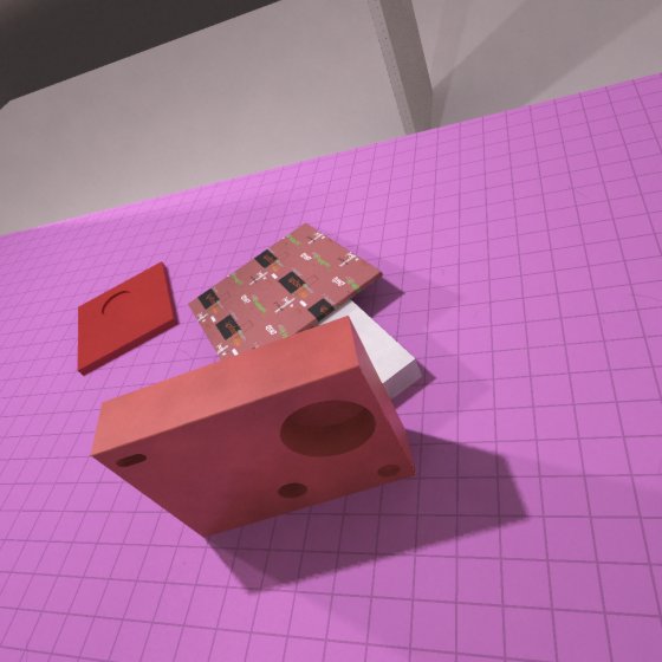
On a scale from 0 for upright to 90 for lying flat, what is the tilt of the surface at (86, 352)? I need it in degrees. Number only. 90
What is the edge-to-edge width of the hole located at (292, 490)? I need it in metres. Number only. 0.017
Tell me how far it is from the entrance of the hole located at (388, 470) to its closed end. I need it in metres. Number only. 0.004
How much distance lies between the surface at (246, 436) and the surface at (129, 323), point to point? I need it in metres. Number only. 0.289
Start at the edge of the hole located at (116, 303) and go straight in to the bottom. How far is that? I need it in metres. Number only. 0.003
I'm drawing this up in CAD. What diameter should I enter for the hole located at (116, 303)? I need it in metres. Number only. 0.034
